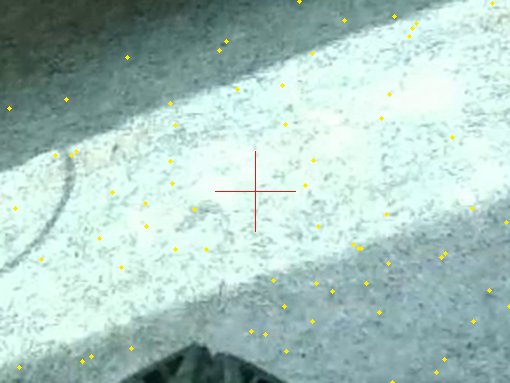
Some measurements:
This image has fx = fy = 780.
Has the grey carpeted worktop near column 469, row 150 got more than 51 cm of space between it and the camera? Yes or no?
No
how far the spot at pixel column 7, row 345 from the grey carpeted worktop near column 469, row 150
Looks like 17.3 cm.
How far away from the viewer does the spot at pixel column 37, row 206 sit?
About 30.2 cm.
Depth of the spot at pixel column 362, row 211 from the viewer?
I'd estimate 27.1 cm.
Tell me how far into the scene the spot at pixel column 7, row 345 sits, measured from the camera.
Close to 26.0 cm.
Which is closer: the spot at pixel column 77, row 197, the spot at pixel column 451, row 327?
the spot at pixel column 451, row 327
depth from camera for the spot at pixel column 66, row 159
I'd say 31.7 cm.
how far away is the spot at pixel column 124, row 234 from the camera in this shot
About 28.4 cm.
